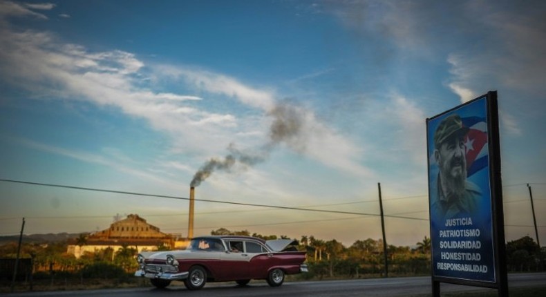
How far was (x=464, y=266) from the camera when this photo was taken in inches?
350

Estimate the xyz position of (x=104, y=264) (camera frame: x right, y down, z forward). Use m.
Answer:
(-11.68, 8.05, 34.09)

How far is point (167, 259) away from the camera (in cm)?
1644

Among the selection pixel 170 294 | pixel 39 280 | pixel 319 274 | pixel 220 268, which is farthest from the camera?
pixel 319 274

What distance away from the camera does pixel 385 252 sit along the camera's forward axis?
40.8 meters

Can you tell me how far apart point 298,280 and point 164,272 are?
13.6m

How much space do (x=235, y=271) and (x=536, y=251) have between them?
6884cm

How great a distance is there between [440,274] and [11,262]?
32.8m

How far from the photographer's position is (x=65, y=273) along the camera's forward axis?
34.3 metres

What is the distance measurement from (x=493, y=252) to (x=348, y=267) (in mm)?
37917

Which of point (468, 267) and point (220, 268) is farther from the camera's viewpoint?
point (220, 268)

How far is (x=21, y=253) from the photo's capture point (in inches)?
2643

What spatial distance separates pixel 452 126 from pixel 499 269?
110 inches

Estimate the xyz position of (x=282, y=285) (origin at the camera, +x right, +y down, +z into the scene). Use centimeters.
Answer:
(38, 553, 1989)

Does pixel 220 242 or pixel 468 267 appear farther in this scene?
pixel 220 242

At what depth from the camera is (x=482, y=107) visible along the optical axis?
880 cm

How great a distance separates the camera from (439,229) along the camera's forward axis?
31.3 feet

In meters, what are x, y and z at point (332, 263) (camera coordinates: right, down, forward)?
(5.30, 10.21, 43.75)

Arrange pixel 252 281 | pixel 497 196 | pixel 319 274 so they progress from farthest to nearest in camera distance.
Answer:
pixel 319 274, pixel 252 281, pixel 497 196

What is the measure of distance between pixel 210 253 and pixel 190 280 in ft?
4.01

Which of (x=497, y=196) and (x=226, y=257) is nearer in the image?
(x=497, y=196)

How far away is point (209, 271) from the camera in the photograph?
1744cm

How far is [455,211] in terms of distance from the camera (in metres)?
9.12
